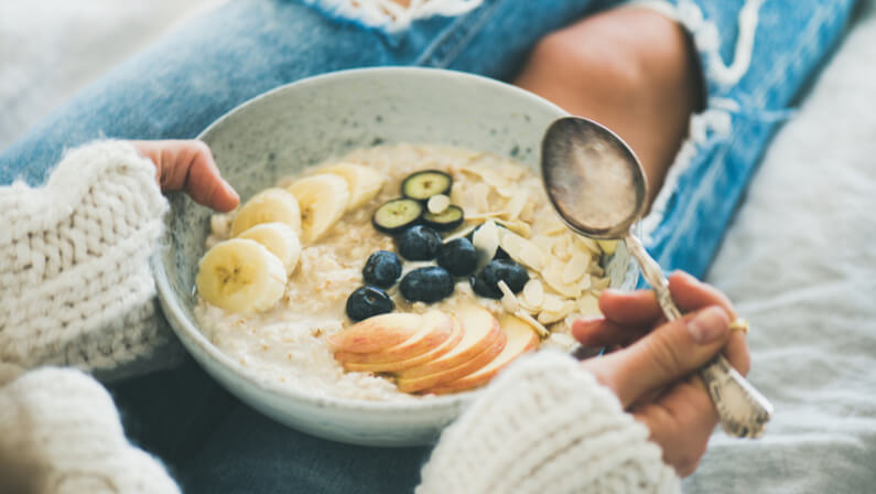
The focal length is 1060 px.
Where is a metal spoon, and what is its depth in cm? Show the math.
Position in the image: (612, 212)
Edge pixels: (554, 121), (759, 435)
Apparent span = sqrt((759 - 554)**2 + (435 - 121)**2) = 375 px
Actual span ~ 13.7 cm
Depth = focal length * actual span / apparent span = 1060 * 13.7 / 375 = 38.7 cm
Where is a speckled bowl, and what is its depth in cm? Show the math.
Position in the image: (315, 140)
Edge pixels: (233, 392), (434, 71)
Apparent span = sqrt((434 - 233)**2 + (392 - 71)**2) = 379 px
Actual span ~ 15.8 cm
Depth = focal length * actual span / apparent span = 1060 * 15.8 / 379 = 44.2 cm
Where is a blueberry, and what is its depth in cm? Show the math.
Position in the image: (426, 285)
Edge pixels: (399, 288), (452, 281)
Apparent span = sqrt((452 - 399)**2 + (288 - 281)**2) = 53 px
Actual span ~ 2.0 cm
Depth = focal length * actual span / apparent span = 1060 * 2.0 / 53 = 40.0 cm
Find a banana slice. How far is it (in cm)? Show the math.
Position in the image: (240, 276)
Edge pixels: (198, 270), (284, 281)
Apparent span = sqrt((284 - 198)**2 + (281 - 270)**2) = 87 px
Actual span ~ 3.1 cm
Depth = focal length * actual span / apparent span = 1060 * 3.1 / 87 = 37.8 cm
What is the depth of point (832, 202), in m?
0.495
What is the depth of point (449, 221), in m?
0.415
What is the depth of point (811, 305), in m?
0.458
